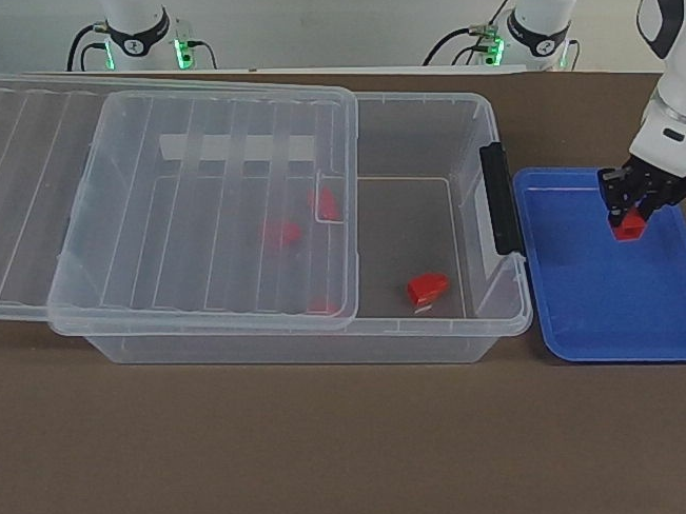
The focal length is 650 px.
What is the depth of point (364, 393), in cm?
88.8
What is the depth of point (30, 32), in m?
1.913
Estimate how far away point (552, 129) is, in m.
1.170
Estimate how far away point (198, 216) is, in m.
0.838
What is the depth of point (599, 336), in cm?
94.0
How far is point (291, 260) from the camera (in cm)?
80.1
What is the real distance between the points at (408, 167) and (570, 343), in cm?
38.6
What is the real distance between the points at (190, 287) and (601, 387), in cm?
57.7
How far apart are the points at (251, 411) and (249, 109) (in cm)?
42.6
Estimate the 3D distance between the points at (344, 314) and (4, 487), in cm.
48.1
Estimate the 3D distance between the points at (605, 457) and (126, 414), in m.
0.633
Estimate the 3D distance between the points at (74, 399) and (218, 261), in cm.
29.7
